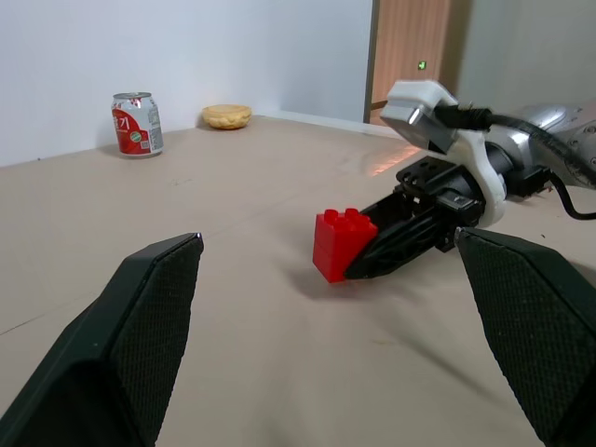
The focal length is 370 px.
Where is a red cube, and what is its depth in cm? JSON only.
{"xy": [344, 244], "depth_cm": 23.4}
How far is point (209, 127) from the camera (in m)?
0.771
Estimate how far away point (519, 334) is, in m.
0.074
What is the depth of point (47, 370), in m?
0.054
